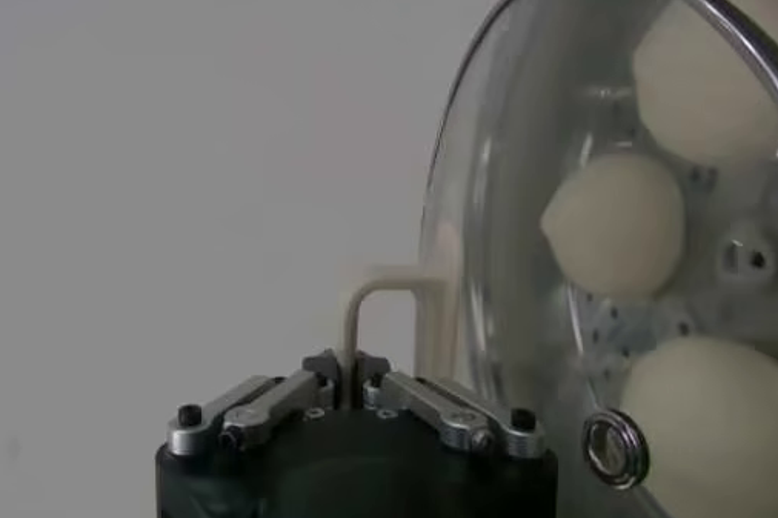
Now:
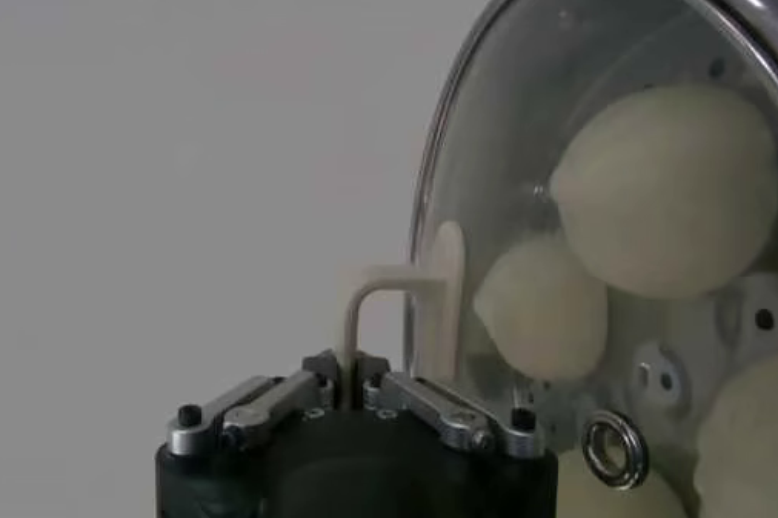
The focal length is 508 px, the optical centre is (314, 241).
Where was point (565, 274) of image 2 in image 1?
[638, 178]
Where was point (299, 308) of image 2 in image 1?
[345, 281]
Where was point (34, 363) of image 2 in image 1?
[82, 341]
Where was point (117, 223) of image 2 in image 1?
[168, 199]
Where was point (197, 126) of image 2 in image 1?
[247, 103]
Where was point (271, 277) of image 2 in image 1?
[318, 250]
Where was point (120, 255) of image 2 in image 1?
[170, 231]
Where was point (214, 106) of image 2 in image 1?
[263, 84]
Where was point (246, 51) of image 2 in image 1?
[294, 31]
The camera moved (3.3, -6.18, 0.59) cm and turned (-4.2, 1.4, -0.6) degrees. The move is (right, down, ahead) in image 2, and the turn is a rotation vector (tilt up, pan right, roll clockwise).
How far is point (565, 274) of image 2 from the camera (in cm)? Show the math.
In image 1: (638, 178)
Lens distortion: small
With the camera's turn undone = (638, 178) rotated by (4.2, -1.4, 0.6) degrees = (625, 144)
Parallax in y = 144 − 274 = -130 px
Pixels from centre = 144 − 241 = -97 px
Depth = (focal length × move down − pixels from centre × move ahead) ÷ parallax = (508 × (-6.18) − (-97) × 0.59) ÷ (-130) = (-3139.44 − (-57.23)) ÷ (-130) = -3082.21 ÷ (-130) = 23.7 cm
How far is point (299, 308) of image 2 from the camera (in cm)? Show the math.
In image 1: (345, 281)
Lens distortion: small
With the camera's turn undone = (345, 281) rotated by (4.2, -1.4, 0.6) degrees = (332, 244)
Parallax in y = 244 − 308 = -64 px
Pixels from centre = 244 − 241 = 3 px
Depth = (focal length × move down − pixels from centre × move ahead) ÷ parallax = (508 × (-6.18) − 3 × 0.59) ÷ (-64) = (-3139.44 − 1.77) ÷ (-64) = -3141.21 ÷ (-64) = 49.1 cm
